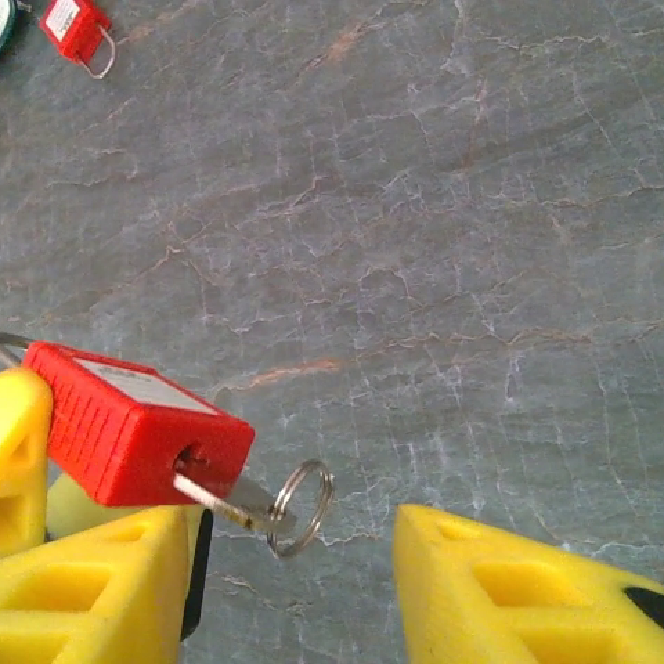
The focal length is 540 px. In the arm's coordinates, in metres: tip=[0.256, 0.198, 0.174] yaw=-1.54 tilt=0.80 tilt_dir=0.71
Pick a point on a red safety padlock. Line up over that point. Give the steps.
Red safety padlock: pixel (76, 26)
Spot straight below the gripper: (497, 456)
Error right in the image ≈ -0.256 m
Error up in the image ≈ 0.282 m
Image right, in the arm's axes = (cos(yaw), sin(yaw)) = (cos(-1.54), sin(-1.54)) = (0.031, -1.000)
Image up, in the arm's axes = (-sin(yaw), cos(yaw)) = (1.000, 0.031)
Move = error right · image right + error up · image up = -0.256 · (0.031, -1.000) + 0.282 · (1.000, 0.031) = (0.274, 0.265) m
New position = tip + move = (0.256, 0.198) + (0.274, 0.265) = (0.530, 0.463) m
Length of the move = √(0.274² + 0.265²) = 0.381 m
Lined up to begin with (within 0.02 m)? 0.381 ≥ 0.02, so no
